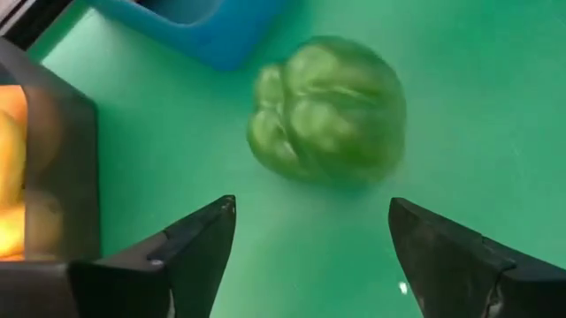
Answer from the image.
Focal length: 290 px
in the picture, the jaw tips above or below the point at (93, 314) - above
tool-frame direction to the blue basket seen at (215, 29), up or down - up
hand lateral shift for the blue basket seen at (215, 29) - 2 inches to the left
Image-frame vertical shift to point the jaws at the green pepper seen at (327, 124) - up
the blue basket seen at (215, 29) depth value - 7 inches
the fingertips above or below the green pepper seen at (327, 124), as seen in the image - below
